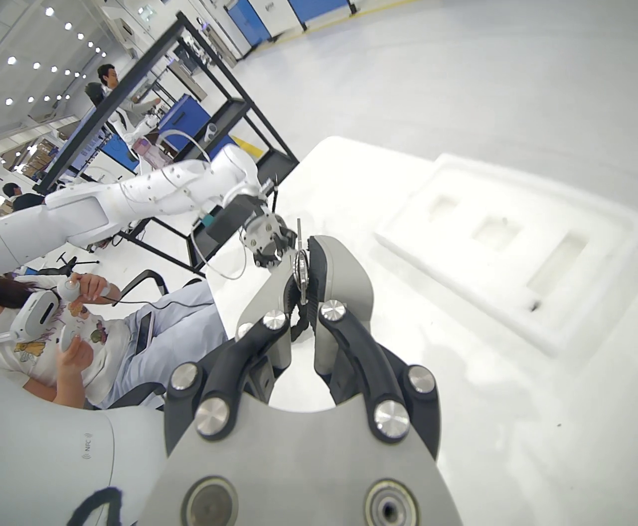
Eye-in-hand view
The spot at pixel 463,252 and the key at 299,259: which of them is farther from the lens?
The spot at pixel 463,252 is the more distant one.

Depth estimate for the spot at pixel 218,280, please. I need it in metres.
Depth: 0.698 m.

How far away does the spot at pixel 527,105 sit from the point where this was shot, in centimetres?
I'd estimate 103.0 cm.

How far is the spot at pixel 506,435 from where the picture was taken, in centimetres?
The depth is 25.3 cm.

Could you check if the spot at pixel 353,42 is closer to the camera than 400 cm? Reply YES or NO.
YES

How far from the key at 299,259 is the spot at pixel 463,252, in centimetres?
32.6 cm

